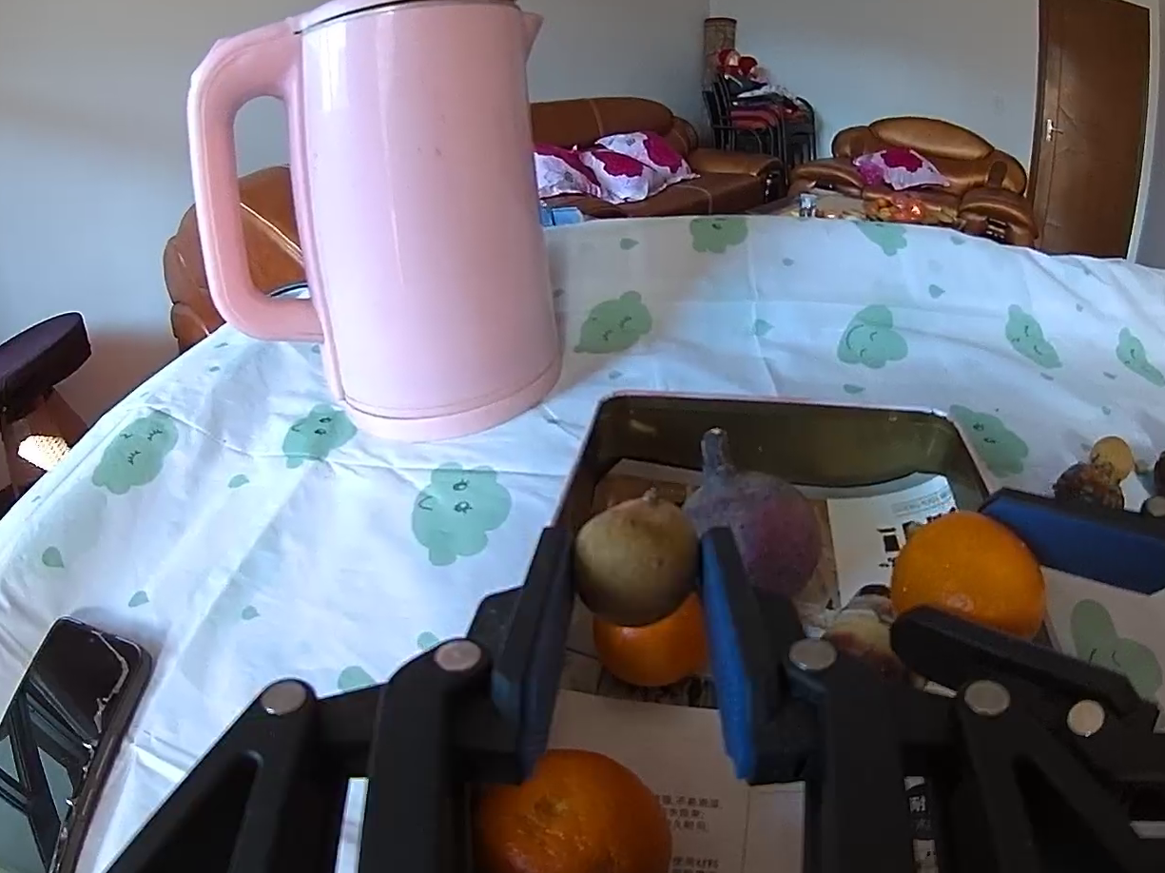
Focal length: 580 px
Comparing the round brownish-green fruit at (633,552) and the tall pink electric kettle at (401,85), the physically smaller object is the round brownish-green fruit.
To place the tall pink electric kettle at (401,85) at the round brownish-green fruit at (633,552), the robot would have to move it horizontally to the right in the image.
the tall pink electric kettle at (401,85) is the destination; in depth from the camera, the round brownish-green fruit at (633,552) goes farther
